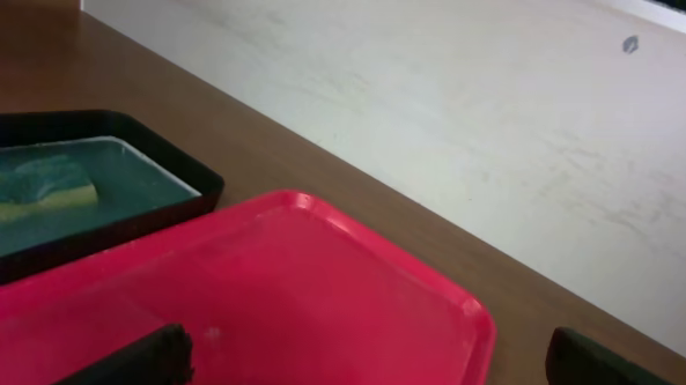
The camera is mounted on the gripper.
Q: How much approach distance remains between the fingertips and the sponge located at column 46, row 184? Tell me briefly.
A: It's 22.2cm.
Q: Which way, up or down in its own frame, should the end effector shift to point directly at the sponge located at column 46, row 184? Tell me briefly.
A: The gripper should go down.
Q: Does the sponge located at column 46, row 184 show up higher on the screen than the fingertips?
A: Yes.
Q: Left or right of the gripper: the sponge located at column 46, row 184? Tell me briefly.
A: The sponge located at column 46, row 184? left.
